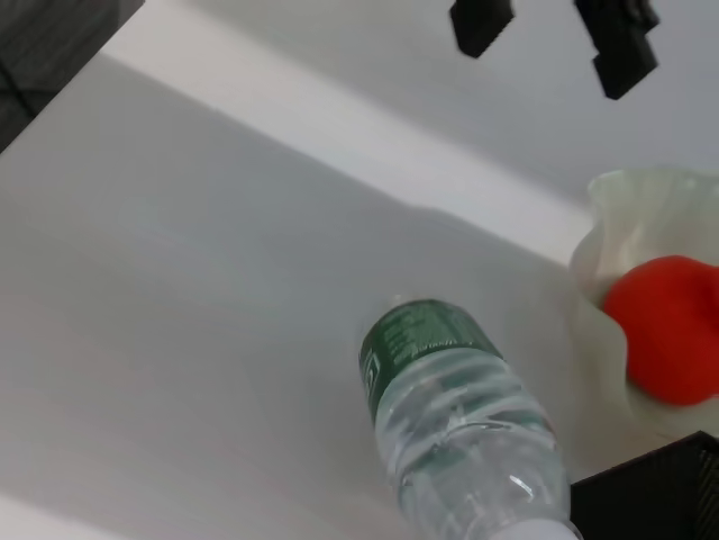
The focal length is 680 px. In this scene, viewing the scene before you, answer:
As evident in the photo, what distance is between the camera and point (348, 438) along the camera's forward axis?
0.315 m

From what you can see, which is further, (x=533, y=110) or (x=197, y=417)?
(x=533, y=110)

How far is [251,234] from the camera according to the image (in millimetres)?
348

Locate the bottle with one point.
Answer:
(461, 416)

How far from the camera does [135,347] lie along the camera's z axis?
29.7cm

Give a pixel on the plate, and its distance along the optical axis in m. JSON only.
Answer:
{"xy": [629, 214], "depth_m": 0.421}

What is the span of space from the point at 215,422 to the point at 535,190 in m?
0.264

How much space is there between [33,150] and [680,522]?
0.314 m

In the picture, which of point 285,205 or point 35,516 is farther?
point 285,205

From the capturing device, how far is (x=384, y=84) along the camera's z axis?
17.47 inches

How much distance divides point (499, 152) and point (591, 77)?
14.5 centimetres

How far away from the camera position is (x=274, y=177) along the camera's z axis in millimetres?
372

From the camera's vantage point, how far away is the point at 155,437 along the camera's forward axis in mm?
282

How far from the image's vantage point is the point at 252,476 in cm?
28.9

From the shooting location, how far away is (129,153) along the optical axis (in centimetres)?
34.5

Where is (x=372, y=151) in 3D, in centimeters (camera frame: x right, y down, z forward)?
(0.3, -7.3, 41.0)

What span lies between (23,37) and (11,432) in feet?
4.483

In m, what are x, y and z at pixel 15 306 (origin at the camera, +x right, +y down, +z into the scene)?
(-0.146, 0.015, 0.286)
